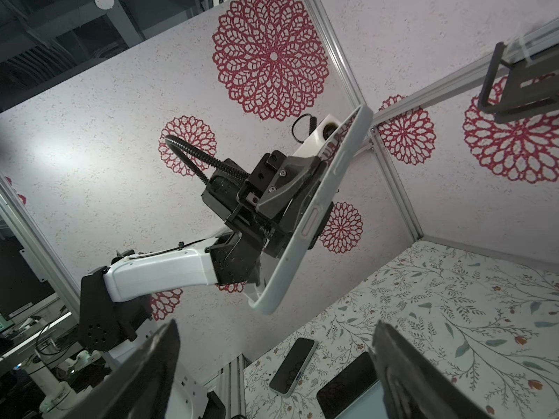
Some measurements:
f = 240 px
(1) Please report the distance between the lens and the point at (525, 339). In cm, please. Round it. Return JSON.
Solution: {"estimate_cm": 41}
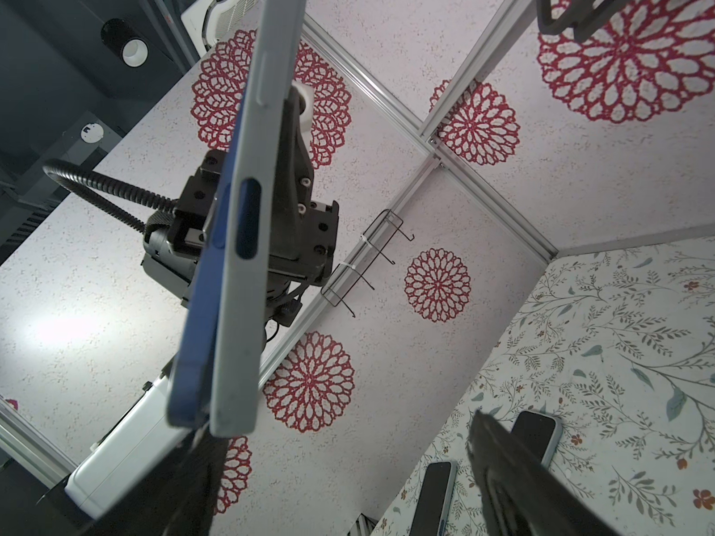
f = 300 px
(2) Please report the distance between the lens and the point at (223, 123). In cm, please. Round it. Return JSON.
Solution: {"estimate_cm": 70}
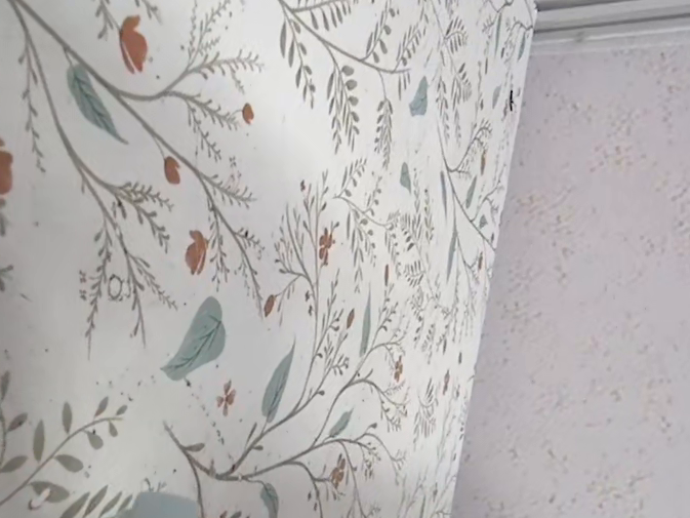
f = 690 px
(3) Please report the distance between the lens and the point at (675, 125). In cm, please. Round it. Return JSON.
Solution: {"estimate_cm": 71}
